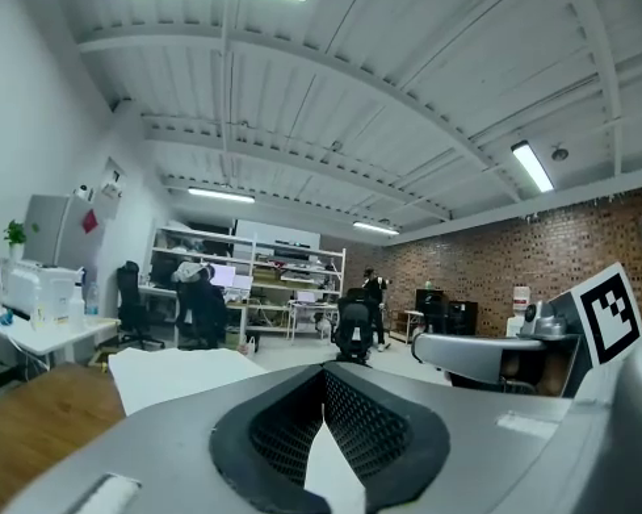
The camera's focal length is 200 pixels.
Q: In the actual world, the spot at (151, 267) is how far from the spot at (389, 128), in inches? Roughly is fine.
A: 161 inches
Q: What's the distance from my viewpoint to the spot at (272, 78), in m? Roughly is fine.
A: 1.42 meters
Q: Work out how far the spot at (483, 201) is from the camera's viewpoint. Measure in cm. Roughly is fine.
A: 308 centimeters
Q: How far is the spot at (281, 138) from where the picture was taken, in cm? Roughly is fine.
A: 228 centimeters
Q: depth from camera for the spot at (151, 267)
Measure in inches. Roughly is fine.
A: 108 inches
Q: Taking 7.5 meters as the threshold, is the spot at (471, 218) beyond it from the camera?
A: No
